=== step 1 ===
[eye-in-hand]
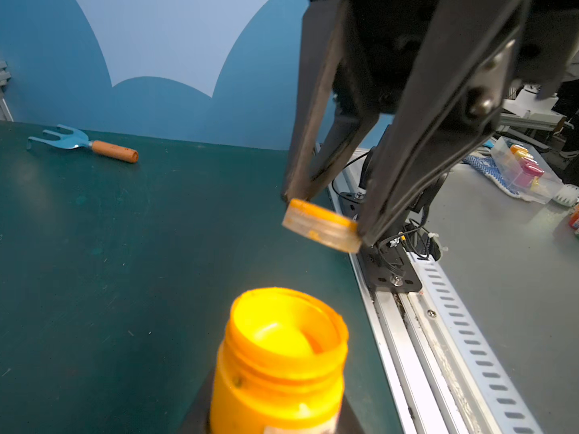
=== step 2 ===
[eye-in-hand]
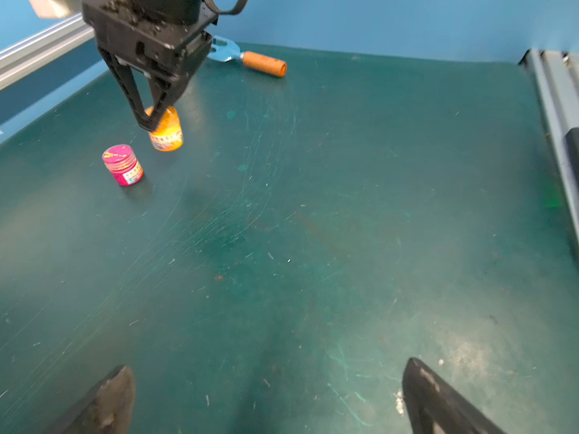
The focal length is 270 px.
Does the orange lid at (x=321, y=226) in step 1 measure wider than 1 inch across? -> no
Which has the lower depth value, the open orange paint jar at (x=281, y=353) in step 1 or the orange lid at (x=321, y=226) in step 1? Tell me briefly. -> I'd say the open orange paint jar.
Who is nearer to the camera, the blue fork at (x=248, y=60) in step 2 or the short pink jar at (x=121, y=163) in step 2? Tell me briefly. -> Looks like the short pink jar.
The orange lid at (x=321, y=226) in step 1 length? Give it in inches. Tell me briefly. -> Roughly 1.3 inches at its longest.
